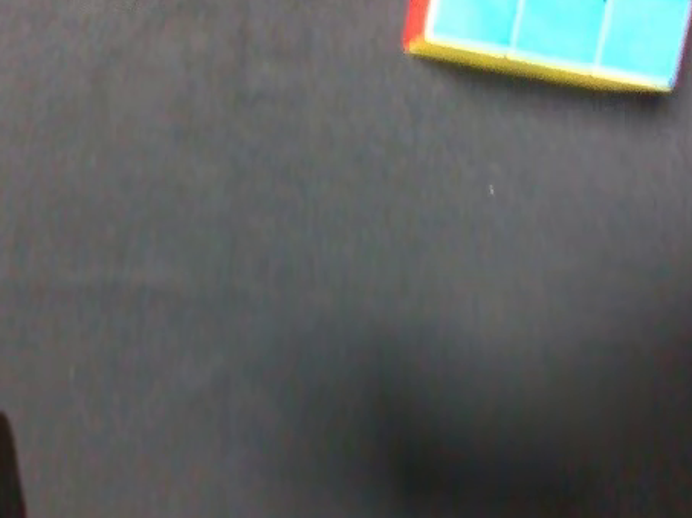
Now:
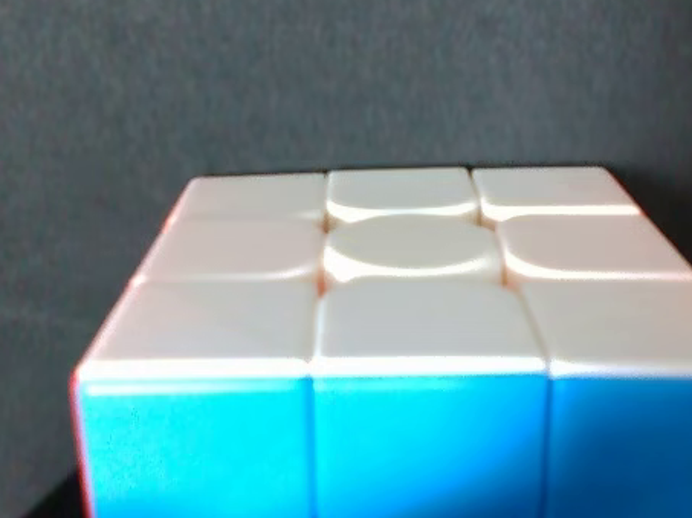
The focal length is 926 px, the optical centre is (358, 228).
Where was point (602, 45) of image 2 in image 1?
out of view
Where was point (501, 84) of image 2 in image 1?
out of view
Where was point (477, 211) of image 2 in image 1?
out of view
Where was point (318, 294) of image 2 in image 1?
out of view
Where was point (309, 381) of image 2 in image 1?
out of view
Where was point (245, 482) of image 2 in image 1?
out of view
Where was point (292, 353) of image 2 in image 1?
out of view
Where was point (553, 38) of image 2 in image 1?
out of view
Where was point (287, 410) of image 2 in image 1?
out of view
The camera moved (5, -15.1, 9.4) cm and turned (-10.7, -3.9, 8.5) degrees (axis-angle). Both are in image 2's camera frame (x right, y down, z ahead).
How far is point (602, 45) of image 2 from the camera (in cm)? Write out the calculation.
In image 1: out of view, so can't triangulate
Depth ~ 12.9 cm
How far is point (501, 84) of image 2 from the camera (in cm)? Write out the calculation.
In image 1: out of view, so can't triangulate
Depth ~ 13.0 cm
